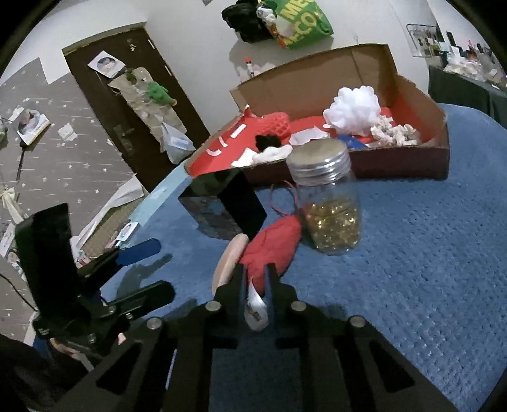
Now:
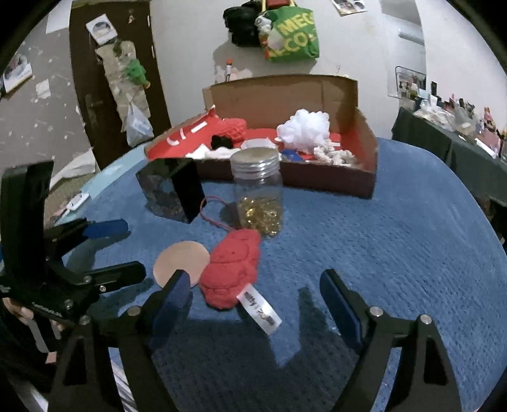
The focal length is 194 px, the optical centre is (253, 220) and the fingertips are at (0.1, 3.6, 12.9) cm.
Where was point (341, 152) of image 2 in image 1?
[401, 128]
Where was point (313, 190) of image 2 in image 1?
[384, 179]
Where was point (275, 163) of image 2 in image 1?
[345, 160]
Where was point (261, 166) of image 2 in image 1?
[329, 167]
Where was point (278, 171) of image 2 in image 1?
[350, 169]
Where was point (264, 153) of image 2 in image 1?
[327, 149]
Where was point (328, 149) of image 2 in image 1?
[385, 127]
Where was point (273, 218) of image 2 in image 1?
[352, 226]
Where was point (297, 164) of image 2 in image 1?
[363, 152]
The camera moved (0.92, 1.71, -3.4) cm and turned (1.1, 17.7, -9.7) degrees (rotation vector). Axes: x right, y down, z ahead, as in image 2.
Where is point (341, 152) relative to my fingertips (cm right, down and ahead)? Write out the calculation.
Same point in image 1: (401, 128)
Lens distortion: too large to triangulate
Estimated depth ≈ 24.8 cm
Right of the camera ≈ 12.6 cm
Down from the camera ≈ -9.7 cm
Offset = (right, down, depth) - fingertips = (12.6, -9.7, 24.8) - (0.1, 3.6, 12.9) = (12.5, -13.3, 11.9) cm
Is that point where the fingertips would close? no
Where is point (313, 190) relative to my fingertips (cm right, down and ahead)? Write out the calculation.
Same point in image 1: (384, 179)
Lens distortion: too large to triangulate
Estimated depth ≈ 23.2 cm
Right of the camera ≈ 7.4 cm
Down from the camera ≈ -3.7 cm
Offset = (right, down, depth) - fingertips = (7.4, -3.7, 23.2) - (0.1, 3.6, 12.9) = (7.3, -7.3, 10.3) cm
Is that point where the fingertips would close? no
